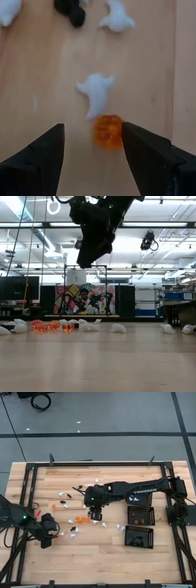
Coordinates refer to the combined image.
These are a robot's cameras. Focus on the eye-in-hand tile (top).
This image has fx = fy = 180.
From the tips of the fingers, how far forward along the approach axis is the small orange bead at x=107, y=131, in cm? 0.6 centimeters.
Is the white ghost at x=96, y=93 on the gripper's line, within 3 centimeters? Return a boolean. True
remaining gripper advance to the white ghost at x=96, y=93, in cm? 2.1 centimeters.
